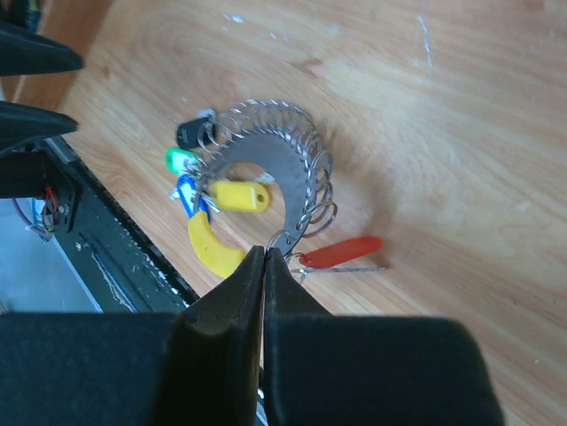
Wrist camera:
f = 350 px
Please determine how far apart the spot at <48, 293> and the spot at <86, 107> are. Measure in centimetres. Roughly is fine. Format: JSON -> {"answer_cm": 30}
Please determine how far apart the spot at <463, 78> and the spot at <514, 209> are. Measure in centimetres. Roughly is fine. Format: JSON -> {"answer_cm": 6}
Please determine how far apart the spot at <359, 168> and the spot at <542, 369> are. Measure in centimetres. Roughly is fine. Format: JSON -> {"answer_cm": 13}
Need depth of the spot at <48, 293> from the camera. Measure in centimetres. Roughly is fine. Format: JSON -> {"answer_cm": 52}
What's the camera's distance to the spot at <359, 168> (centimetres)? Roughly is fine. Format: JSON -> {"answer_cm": 20}
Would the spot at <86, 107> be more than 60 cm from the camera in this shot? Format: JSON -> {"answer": false}
